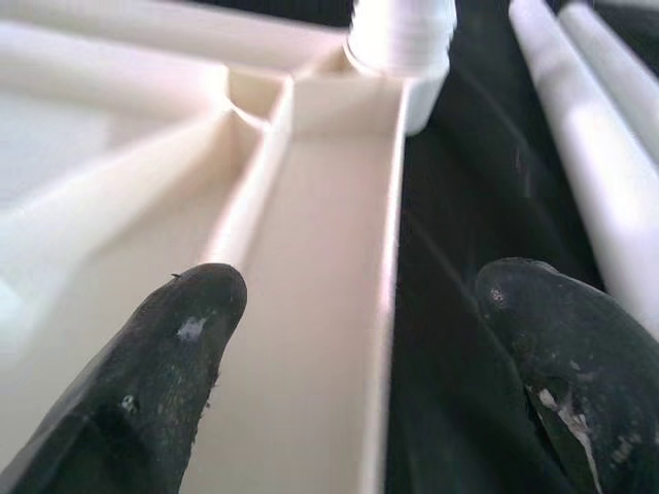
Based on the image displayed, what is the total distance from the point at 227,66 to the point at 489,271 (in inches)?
6.55

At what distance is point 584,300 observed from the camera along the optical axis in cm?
7.2

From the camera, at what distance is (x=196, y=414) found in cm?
7.2

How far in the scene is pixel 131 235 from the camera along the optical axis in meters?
0.167

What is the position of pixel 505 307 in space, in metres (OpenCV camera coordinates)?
(0.036, 0.013, 0.084)

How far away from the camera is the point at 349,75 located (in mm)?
208

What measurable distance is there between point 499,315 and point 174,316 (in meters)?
0.064

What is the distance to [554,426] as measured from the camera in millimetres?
68

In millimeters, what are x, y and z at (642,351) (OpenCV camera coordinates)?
(47, 17, 62)

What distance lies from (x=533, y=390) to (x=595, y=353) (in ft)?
0.046

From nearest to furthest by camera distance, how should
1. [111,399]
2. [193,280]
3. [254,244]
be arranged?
1. [111,399]
2. [193,280]
3. [254,244]

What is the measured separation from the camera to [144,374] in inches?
2.38

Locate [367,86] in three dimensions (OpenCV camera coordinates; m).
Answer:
(0.019, -0.077, 0.207)

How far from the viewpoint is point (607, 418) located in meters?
0.060

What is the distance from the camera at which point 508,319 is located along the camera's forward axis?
0.269 feet

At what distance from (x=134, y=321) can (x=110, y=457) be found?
0.024 meters

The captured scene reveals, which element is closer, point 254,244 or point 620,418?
point 620,418

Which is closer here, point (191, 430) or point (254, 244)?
point (191, 430)

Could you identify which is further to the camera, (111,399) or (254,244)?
(254,244)

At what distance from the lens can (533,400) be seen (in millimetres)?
74

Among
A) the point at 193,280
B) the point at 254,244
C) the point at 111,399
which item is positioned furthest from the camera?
the point at 254,244

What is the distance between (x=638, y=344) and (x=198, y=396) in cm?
7.2
